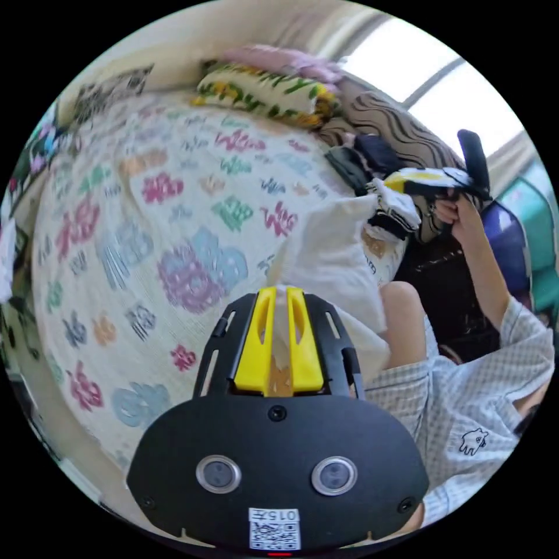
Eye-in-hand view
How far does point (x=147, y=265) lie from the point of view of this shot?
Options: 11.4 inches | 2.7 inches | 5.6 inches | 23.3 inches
11.4 inches
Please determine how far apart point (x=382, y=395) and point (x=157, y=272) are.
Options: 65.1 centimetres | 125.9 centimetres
65.1 centimetres
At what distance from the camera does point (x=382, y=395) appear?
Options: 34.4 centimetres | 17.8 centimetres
34.4 centimetres
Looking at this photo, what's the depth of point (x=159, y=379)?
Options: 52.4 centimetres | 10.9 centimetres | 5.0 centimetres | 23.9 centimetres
23.9 centimetres
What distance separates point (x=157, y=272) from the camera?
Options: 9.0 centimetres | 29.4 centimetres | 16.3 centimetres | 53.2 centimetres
29.4 centimetres
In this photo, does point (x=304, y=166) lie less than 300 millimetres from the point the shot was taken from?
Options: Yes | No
No
